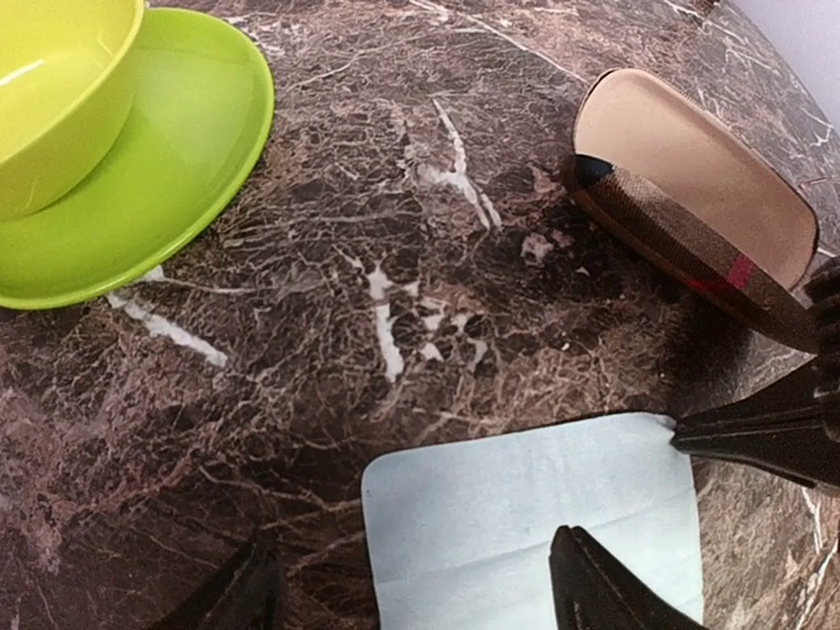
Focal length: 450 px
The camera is 14.0 centimetres above the table.
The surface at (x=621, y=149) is 1.9 centimetres above the table.
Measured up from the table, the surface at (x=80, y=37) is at 3.1 centimetres.
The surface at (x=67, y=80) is 1.9 centimetres above the table.
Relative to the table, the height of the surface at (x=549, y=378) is 0.0 centimetres.
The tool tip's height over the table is 3.8 centimetres.
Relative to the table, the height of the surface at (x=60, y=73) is 2.0 centimetres.
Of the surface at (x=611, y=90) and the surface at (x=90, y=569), the surface at (x=90, y=569) is lower.
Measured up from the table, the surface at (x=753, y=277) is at 5.1 centimetres.
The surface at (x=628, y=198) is 4.7 centimetres above the table.
